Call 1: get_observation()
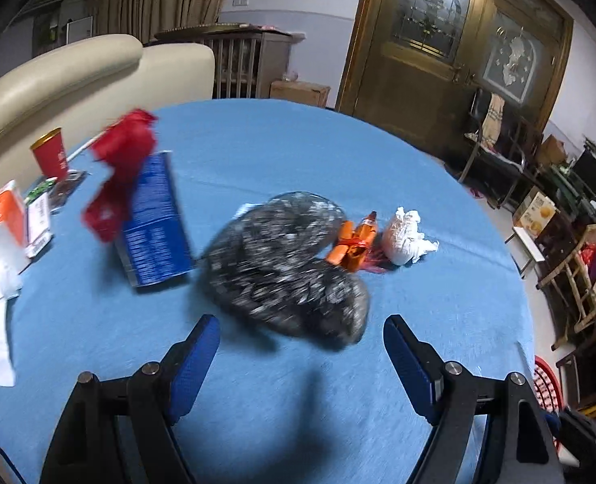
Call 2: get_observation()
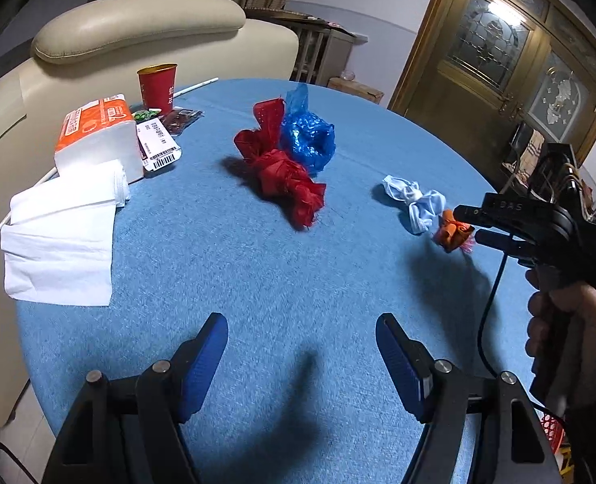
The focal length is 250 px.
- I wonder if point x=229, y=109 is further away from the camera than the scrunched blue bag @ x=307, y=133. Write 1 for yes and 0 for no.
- 1
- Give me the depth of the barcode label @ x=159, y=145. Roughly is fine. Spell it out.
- twenty-four centimetres
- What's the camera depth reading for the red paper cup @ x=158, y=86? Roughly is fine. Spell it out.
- twenty-nine centimetres
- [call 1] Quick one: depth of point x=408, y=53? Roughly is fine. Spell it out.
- one hundred sixty-eight centimetres
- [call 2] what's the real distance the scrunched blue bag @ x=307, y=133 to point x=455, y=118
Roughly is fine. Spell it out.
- two hundred fifty-nine centimetres
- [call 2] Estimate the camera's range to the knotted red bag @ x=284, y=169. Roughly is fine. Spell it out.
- twenty-two centimetres
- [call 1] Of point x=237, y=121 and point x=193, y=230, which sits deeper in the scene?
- point x=237, y=121
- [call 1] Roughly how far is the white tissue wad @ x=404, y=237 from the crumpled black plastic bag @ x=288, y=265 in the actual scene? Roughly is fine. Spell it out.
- twelve centimetres
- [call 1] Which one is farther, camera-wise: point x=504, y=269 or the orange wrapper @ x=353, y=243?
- point x=504, y=269
